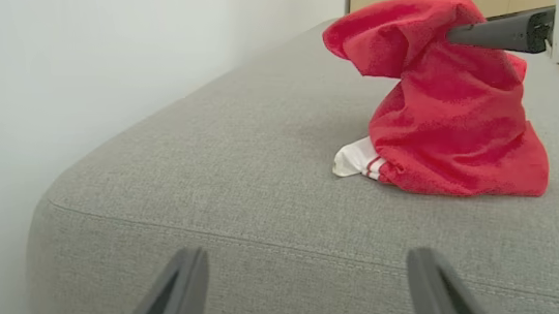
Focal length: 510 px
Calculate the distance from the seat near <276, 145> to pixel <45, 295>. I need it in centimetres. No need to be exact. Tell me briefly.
It's about 27 cm.
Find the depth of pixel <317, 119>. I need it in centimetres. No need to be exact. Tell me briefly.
About 56 cm from the camera.
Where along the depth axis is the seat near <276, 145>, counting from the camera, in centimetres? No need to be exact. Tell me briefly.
Somewhere near 50 cm.
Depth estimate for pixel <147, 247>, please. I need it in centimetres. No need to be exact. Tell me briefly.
About 44 cm from the camera.
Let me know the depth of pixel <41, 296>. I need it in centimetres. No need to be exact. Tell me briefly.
About 50 cm from the camera.
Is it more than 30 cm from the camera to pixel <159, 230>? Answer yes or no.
Yes.
